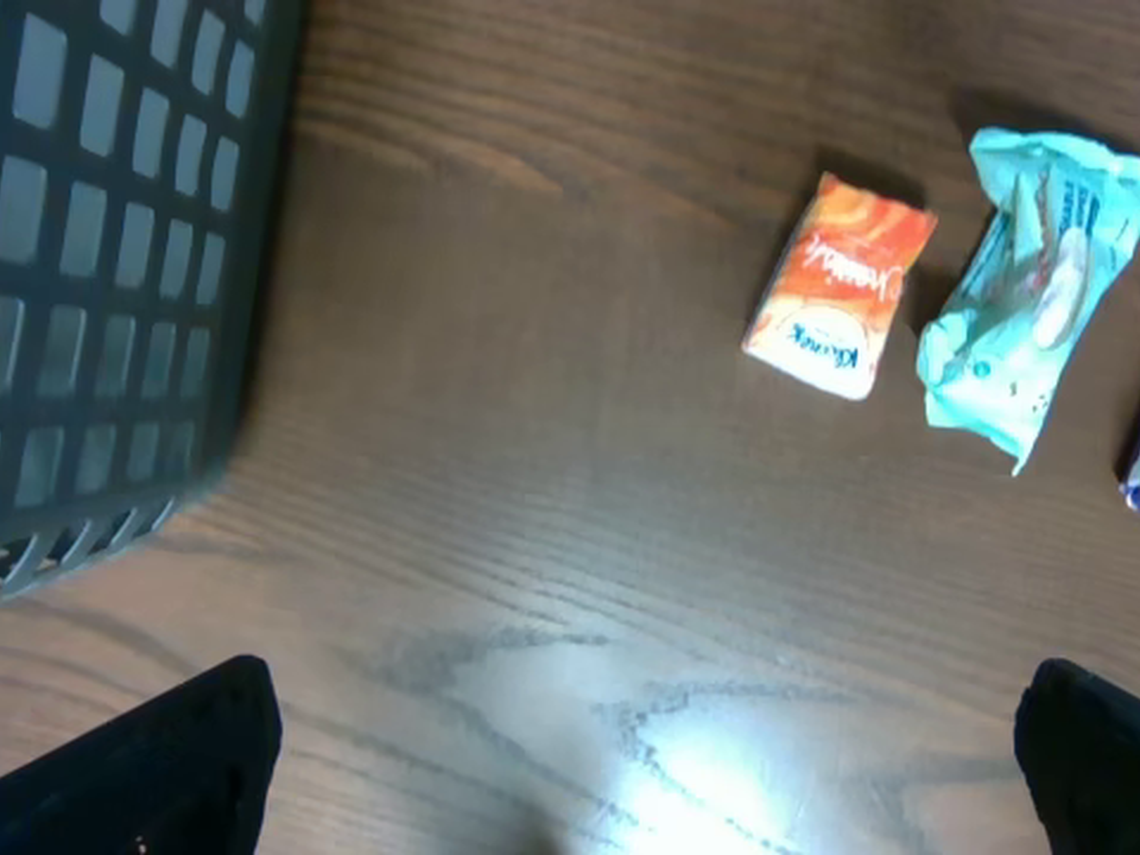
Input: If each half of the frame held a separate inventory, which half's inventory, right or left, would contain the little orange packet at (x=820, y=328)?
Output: Right.
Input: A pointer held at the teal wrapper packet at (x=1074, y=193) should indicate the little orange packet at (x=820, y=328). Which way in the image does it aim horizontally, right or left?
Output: Left.
